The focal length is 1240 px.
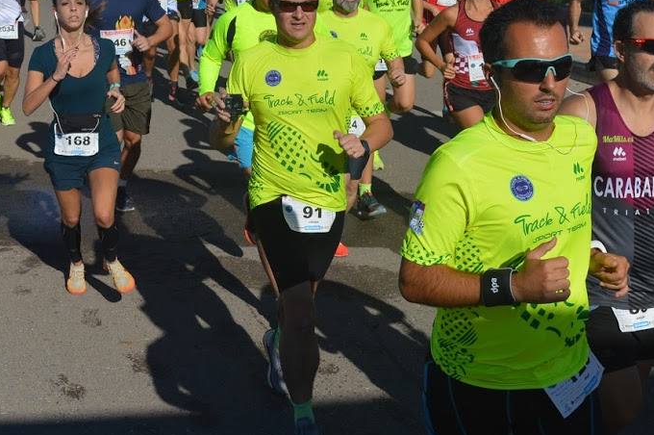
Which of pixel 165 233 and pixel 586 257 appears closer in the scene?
pixel 586 257

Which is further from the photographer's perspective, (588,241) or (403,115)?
(403,115)

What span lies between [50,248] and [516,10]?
5.66 meters

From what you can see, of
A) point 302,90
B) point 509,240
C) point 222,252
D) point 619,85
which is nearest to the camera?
point 509,240

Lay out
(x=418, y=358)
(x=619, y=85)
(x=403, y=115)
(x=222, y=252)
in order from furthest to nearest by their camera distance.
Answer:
(x=403, y=115) → (x=222, y=252) → (x=418, y=358) → (x=619, y=85)

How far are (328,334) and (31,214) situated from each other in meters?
3.58

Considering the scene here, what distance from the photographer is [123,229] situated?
29.6 feet

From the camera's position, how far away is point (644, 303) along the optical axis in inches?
170

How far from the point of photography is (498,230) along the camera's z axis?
11.0 feet

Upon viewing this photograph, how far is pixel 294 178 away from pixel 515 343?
2.03 m

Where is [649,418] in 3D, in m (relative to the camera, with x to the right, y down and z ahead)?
(1.46, 0.90, 5.65)

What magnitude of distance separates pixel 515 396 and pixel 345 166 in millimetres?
2000

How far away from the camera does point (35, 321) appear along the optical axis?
7.03 meters

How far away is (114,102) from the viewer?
7225 mm

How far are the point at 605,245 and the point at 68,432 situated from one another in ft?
8.40

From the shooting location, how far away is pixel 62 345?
661cm

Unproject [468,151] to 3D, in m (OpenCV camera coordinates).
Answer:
(0.38, -0.18, 3.35)

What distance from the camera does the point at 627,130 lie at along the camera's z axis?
4.33 meters

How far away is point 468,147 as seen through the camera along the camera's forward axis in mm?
3364

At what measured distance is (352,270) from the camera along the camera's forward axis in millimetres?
7960

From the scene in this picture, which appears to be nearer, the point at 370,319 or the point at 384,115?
the point at 384,115

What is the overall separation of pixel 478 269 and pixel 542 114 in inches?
18.1

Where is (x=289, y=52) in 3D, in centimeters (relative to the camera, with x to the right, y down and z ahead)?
(-17, -73, 545)
